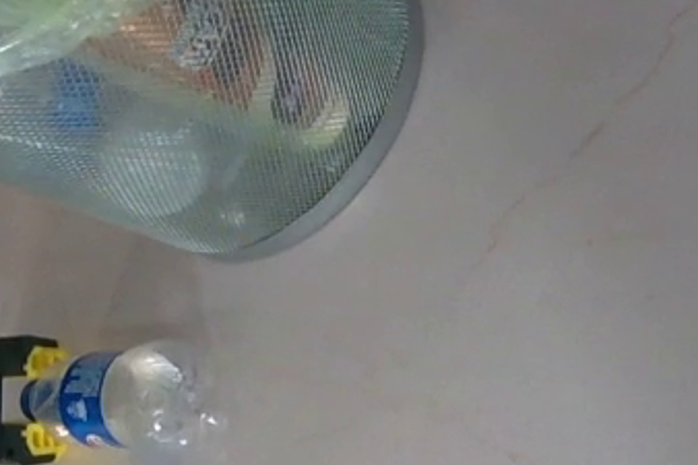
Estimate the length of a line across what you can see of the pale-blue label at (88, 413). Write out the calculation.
Actual size ≈ 5.0 cm
Endpoints: (86, 357), (90, 445)
Size in pixels = √((90 - 86)² + (445 - 357)²) = 88 px
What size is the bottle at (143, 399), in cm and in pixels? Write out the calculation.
Actual size ≈ 10.7 cm
Endpoints: (30, 419), (208, 388)
Size in pixels = √((208 - 30)² + (419 - 388)²) = 181 px
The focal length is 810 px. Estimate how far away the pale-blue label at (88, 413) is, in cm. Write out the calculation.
Distance from the camera = focal length · actual size / size in pixels = 810 · 5.0 / 88 = 46.0 cm
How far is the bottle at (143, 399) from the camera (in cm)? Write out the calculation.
Distance from the camera = focal length · actual size / size in pixels = 810 · 10.7 / 181 = 47.9 cm
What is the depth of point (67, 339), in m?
0.581
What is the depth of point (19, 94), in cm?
31.4
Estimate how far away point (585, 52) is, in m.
0.365
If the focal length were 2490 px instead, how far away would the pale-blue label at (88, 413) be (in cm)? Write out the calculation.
Distance from the camera = focal length · actual size / size in pixels = 2490 · 5.0 / 88 = 141.5 cm
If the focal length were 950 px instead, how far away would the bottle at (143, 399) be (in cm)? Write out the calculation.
Distance from the camera = focal length · actual size / size in pixels = 950 · 10.7 / 181 = 56.2 cm
